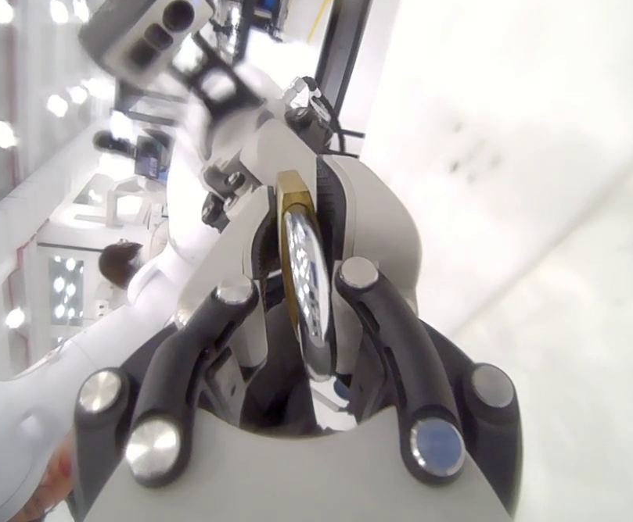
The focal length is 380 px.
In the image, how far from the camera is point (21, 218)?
4.160 meters

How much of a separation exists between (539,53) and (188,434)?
11.67 inches

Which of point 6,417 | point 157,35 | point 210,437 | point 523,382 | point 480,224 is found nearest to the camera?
point 210,437

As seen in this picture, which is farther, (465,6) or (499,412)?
(465,6)

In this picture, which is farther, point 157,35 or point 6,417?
point 6,417

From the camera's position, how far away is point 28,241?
171.16 inches

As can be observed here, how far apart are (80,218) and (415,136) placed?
551.5cm

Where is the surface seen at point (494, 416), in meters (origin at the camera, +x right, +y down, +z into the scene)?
(0.033, 0.028, 0.075)

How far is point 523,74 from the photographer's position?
0.819 feet

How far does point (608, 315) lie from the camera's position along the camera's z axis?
0.202m

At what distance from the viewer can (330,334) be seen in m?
0.100

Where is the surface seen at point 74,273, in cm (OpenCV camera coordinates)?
(-319.5, 17.1, 487.8)

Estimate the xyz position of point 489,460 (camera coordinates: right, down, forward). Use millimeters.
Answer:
(30, 34, 70)

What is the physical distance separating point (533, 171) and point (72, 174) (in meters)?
5.687

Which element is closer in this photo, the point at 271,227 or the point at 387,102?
the point at 271,227

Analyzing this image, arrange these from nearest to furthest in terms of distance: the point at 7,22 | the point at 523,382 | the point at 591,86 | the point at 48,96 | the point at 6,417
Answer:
the point at 591,86, the point at 523,382, the point at 6,417, the point at 7,22, the point at 48,96

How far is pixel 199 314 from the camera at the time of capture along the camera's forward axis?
84mm

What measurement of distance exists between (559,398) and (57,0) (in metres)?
5.473

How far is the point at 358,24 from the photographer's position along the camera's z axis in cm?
99.2

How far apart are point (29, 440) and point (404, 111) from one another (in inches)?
21.09

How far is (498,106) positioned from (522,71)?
30 mm

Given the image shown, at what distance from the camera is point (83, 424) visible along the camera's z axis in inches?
2.81

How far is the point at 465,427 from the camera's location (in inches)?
2.98
